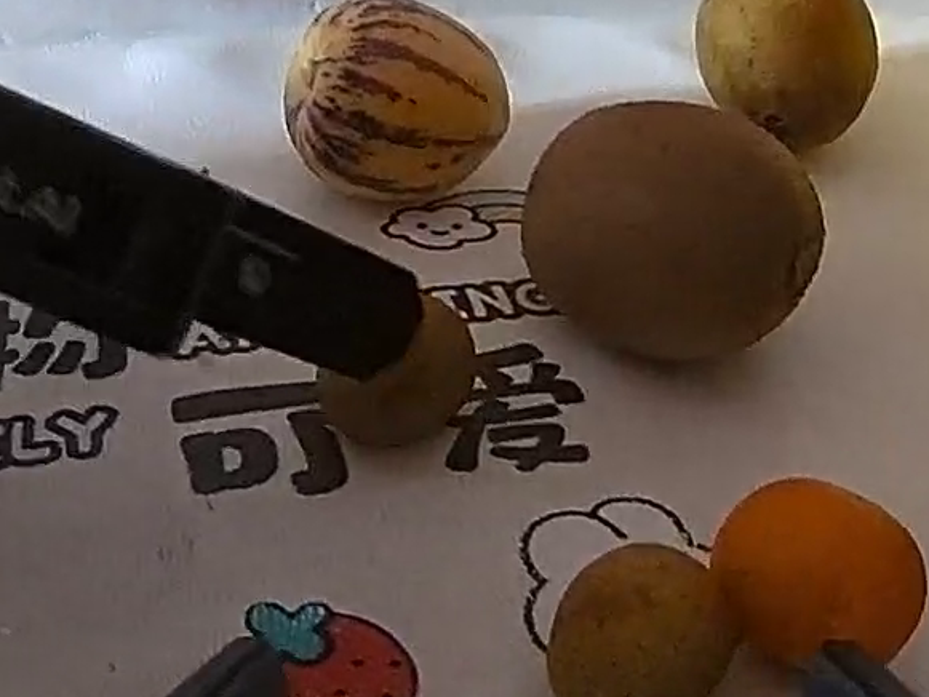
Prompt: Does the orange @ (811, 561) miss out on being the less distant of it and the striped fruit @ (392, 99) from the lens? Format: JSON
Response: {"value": "no"}

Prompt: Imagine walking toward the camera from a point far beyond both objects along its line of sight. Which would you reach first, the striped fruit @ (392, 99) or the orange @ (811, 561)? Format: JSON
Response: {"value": "the striped fruit"}

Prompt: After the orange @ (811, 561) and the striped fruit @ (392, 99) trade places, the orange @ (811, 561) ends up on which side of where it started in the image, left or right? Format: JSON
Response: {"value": "left"}

